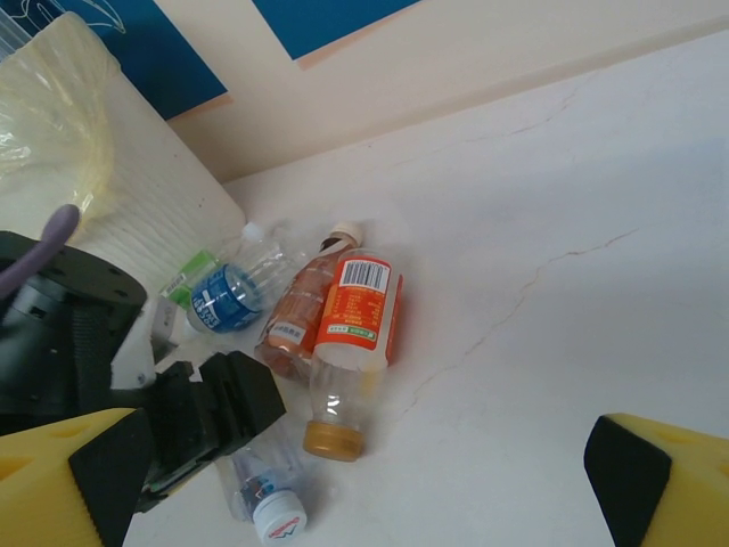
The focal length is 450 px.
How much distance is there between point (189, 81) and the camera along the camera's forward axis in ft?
2.039

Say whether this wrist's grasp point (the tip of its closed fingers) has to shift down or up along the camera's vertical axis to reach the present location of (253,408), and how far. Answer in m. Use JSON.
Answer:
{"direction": "down", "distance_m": 0.050}

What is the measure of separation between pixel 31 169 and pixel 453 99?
43.8 centimetres

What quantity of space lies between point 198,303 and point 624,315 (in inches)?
14.75

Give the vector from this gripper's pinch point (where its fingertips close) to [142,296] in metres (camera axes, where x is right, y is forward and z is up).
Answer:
(-0.108, 0.123, 0.022)

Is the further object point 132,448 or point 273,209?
point 273,209

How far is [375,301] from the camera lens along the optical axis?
0.340m

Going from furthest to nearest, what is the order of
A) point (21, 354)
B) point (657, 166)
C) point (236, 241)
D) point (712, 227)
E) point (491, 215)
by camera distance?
point (236, 241) → point (491, 215) → point (657, 166) → point (712, 227) → point (21, 354)

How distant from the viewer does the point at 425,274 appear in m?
0.397

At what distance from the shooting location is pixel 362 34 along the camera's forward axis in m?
0.492

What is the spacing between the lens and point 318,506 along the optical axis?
1.037ft

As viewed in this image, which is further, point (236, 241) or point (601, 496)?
point (236, 241)

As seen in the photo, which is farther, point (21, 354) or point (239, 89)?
point (239, 89)

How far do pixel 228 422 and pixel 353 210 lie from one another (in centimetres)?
30.4

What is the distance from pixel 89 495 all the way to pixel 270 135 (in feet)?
2.091

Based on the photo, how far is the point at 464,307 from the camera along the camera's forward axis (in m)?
0.354

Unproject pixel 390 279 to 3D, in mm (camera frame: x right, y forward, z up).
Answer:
(22, 356, -5)

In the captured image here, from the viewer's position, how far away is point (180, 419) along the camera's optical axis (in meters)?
0.257

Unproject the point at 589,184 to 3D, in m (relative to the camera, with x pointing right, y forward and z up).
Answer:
(0.185, 0.361, 0.073)

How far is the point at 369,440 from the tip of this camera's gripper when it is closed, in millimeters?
249

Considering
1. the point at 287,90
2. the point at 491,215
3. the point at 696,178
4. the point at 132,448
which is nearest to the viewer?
the point at 132,448

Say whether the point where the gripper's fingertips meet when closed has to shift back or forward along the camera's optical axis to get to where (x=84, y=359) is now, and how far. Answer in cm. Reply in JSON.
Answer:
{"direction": "forward", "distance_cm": 9.8}

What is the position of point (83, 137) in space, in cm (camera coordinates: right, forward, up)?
(-26.5, 42.1, 13.0)

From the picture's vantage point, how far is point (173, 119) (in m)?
0.694

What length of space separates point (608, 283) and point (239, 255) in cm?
36.1

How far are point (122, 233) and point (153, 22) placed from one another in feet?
0.935

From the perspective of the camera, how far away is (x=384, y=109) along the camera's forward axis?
0.558 meters
